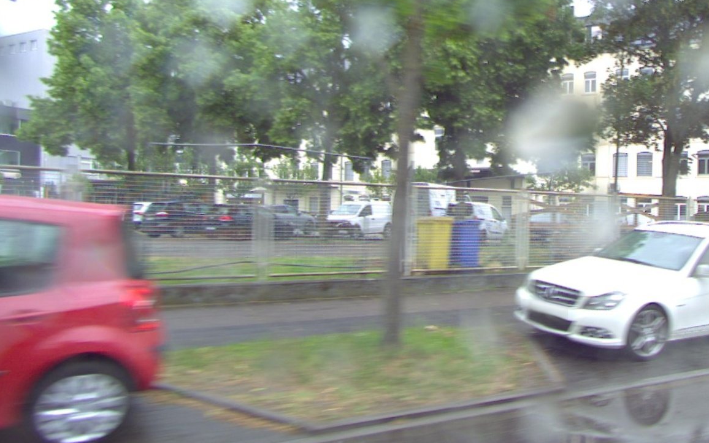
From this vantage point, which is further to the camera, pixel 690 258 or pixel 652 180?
pixel 652 180

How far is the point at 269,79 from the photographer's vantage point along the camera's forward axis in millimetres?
22166

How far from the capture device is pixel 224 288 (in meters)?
9.45

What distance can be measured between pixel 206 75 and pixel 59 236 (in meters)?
20.9

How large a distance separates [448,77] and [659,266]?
10.7 feet

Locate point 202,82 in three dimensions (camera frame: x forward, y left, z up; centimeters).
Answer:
(2422, 569, 512)

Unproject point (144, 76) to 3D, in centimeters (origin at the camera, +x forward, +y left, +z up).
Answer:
(2544, 817, 553)

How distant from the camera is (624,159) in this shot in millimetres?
50970

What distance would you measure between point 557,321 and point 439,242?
4.76 metres

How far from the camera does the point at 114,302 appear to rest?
422 centimetres

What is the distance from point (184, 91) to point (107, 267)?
22.5m

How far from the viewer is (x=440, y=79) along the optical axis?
6055mm

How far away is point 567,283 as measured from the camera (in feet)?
21.3

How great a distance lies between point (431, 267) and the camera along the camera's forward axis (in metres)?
11.4

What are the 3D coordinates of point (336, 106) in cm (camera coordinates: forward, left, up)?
(2188, 58, 394)

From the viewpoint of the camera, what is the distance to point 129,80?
25247mm

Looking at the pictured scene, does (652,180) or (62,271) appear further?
(652,180)

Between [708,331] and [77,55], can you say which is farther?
[77,55]

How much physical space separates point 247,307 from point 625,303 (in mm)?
5308

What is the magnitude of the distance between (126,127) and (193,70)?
28.0 feet

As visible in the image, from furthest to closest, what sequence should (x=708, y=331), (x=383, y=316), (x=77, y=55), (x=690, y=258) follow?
(x=77, y=55)
(x=708, y=331)
(x=690, y=258)
(x=383, y=316)

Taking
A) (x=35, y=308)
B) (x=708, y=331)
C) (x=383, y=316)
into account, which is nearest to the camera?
(x=35, y=308)

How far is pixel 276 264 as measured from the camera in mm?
11745
